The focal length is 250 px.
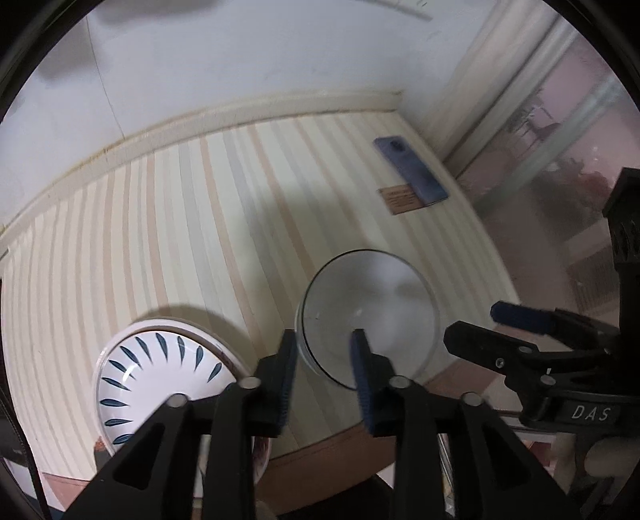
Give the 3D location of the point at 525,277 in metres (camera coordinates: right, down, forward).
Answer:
(0.464, 0.016, 0.412)

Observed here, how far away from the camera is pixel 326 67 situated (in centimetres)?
30.9

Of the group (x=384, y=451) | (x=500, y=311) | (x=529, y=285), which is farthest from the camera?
(x=529, y=285)

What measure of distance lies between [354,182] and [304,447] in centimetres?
36.2

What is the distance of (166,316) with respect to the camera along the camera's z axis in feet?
0.789

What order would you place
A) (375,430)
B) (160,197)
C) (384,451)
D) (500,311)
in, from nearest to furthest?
(375,430) < (500,311) < (384,451) < (160,197)

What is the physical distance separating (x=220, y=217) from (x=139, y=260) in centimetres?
12.5

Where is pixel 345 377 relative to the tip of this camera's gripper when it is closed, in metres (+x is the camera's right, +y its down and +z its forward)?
(0.019, 0.045, 0.038)

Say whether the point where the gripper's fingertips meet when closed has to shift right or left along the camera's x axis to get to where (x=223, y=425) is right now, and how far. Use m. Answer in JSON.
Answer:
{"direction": "left", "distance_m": 0.027}

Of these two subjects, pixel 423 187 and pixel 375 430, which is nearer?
pixel 375 430

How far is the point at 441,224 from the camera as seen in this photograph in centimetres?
35.5

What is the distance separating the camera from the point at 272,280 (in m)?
0.280

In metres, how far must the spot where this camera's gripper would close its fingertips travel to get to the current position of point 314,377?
0.149

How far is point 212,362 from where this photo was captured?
0.207 meters

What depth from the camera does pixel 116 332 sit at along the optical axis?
0.216 meters

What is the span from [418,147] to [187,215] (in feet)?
1.401

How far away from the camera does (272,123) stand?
1.192 feet

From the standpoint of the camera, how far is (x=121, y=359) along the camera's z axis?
0.591 ft

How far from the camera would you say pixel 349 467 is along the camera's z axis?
22.1 centimetres

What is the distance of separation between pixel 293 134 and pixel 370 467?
0.501m

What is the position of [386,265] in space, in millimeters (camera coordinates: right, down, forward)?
(56, -4, 204)

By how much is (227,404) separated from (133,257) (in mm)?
290

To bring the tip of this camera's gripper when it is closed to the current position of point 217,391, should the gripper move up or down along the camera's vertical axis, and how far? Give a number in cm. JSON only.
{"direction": "down", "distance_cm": 8.5}

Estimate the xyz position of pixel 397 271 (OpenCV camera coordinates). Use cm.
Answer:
(6.6, 0.1, 20.4)

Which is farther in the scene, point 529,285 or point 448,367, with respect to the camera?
point 529,285

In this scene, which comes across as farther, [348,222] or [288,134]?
[288,134]

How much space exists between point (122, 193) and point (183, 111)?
158 mm
